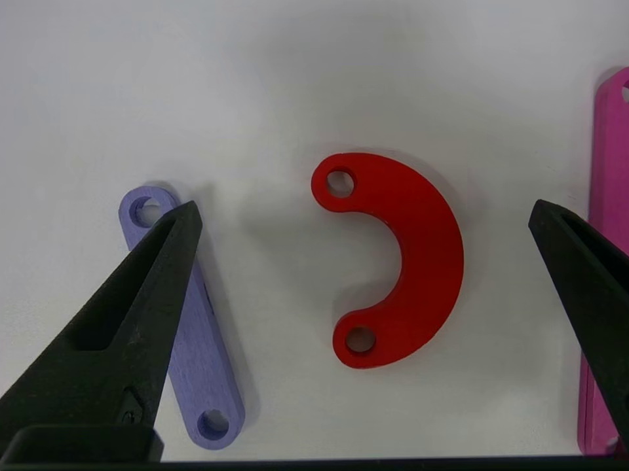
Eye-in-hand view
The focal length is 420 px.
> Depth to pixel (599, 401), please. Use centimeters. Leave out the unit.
12.7
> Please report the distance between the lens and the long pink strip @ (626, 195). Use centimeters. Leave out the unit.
12.6
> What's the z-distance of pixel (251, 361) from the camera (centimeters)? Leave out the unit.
14.2
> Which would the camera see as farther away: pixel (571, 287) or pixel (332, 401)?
pixel (332, 401)
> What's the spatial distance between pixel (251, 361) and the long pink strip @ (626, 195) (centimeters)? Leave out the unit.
13.1
